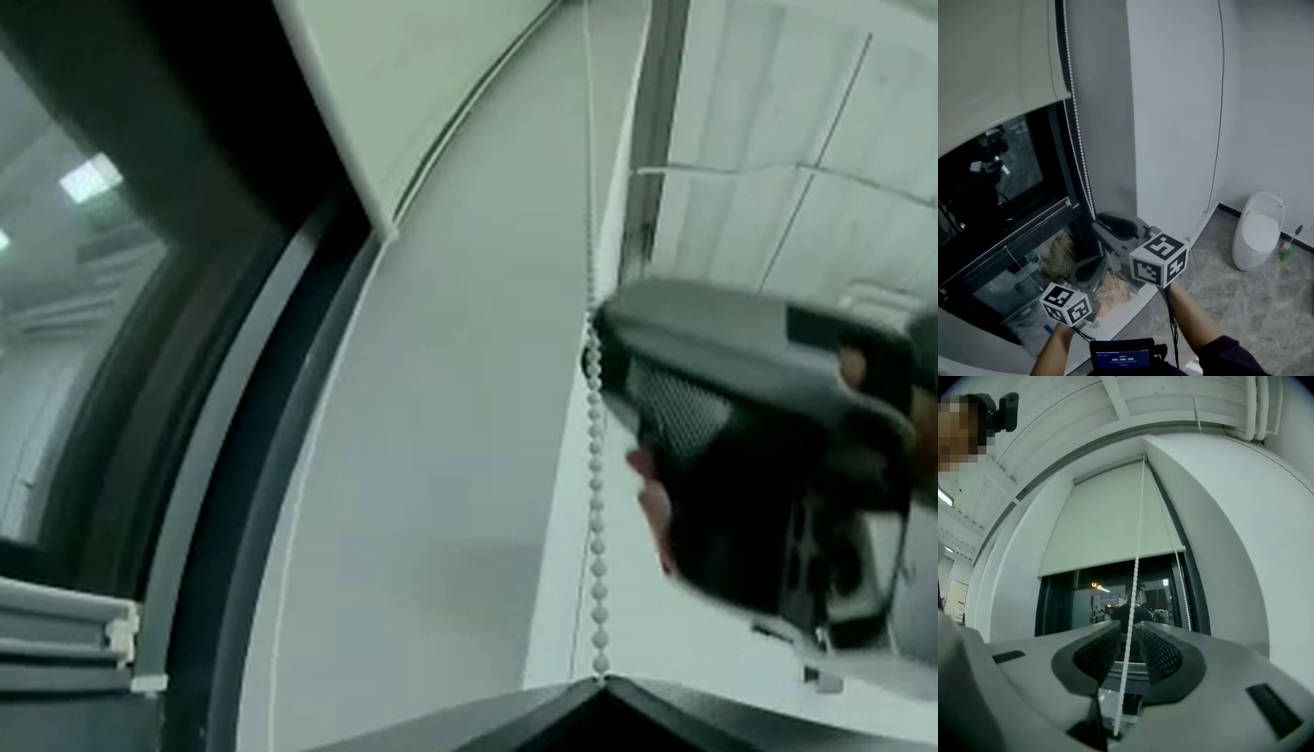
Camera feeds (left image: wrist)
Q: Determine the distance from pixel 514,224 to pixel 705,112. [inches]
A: 49.4 inches.
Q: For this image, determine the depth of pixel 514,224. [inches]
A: 18.1 inches.
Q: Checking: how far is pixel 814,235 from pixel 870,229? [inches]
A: 10.0 inches.
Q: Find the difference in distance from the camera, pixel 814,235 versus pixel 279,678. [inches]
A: 46.4 inches.
